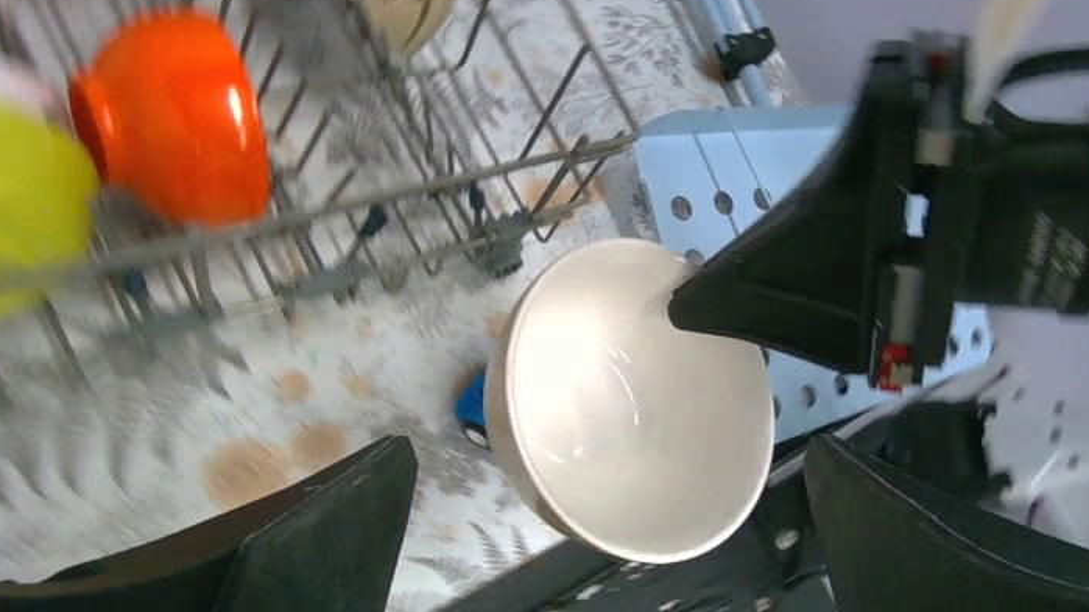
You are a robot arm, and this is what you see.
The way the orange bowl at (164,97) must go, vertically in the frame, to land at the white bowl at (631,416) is down.
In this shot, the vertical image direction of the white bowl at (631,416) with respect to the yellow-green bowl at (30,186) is down.
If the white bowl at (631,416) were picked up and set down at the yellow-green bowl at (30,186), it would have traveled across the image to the left.
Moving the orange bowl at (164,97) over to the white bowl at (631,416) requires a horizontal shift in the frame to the right.
